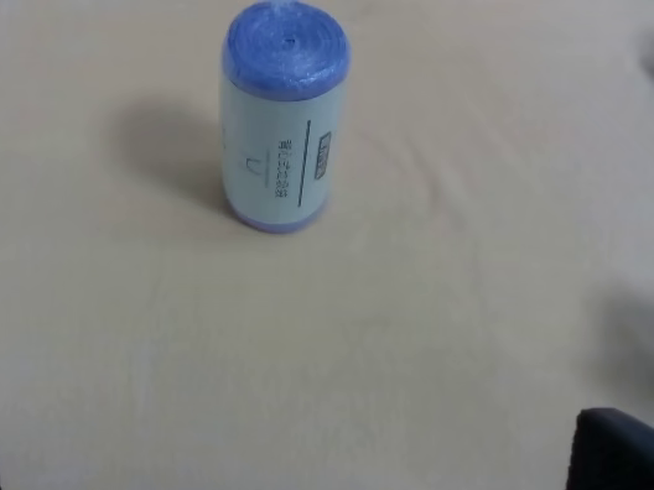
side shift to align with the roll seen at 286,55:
Right by 1.2 cm
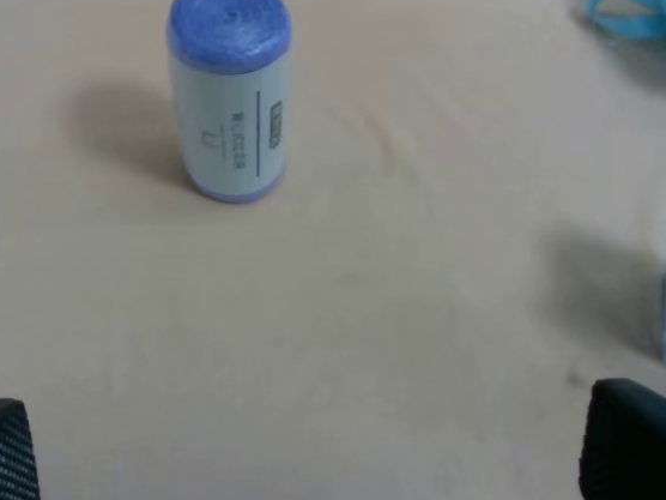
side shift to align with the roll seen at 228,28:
Left by 2.8 cm
